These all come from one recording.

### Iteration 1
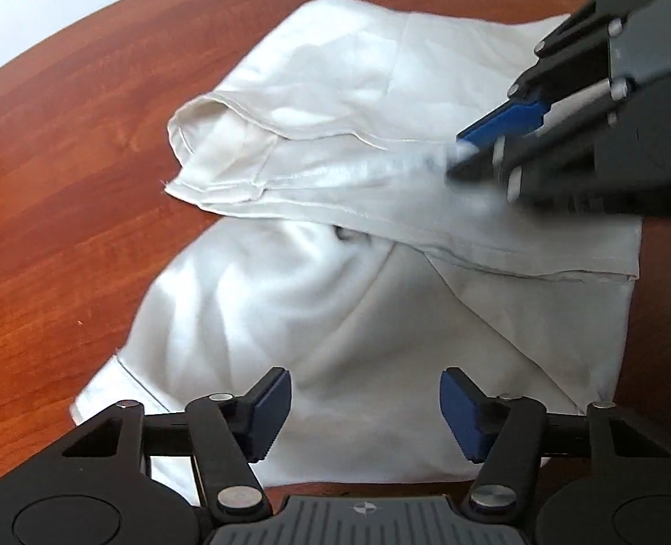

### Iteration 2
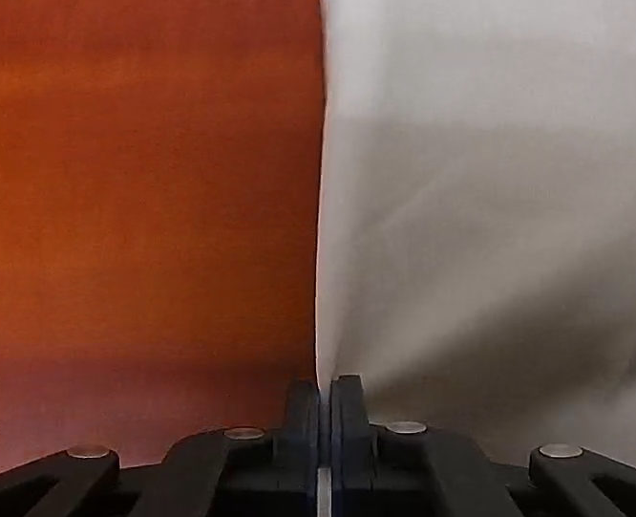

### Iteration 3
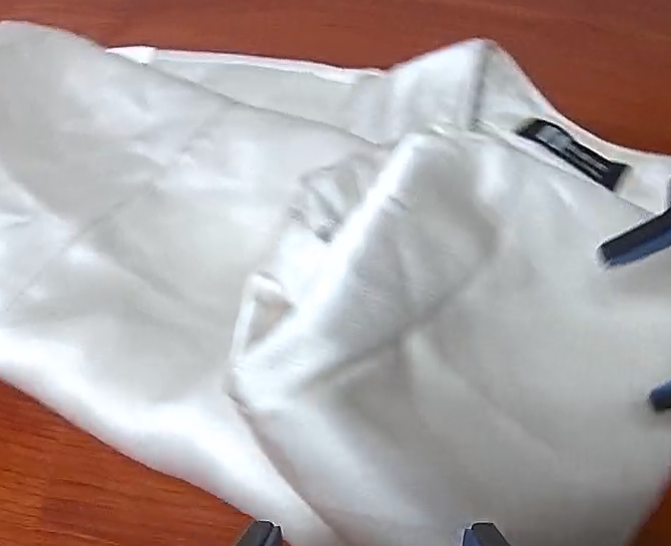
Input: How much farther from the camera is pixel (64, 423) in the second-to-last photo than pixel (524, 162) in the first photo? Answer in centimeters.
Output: 3.4
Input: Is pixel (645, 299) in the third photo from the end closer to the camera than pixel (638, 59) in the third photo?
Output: Yep.
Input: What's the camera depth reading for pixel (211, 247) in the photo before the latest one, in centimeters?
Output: 22.6
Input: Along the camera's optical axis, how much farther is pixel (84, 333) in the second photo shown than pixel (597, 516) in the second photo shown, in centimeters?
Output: 13.6
